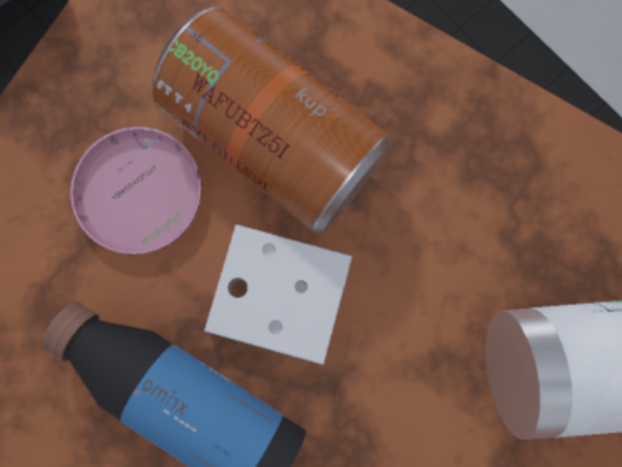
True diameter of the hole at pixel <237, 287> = 0.5 in
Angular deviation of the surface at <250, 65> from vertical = 77°
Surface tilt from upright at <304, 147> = 74°
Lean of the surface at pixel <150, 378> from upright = 72°
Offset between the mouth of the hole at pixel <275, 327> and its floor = 0.2 in
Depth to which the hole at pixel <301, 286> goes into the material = 0.4 in
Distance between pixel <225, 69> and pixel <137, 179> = 3.8 in
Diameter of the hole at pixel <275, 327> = 0.3 in
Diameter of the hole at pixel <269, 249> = 0.3 in
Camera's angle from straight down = 10°
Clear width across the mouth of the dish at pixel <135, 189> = 2.9 in
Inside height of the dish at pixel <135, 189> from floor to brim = 0.3 in
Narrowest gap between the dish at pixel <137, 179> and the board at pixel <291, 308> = 1.0 in
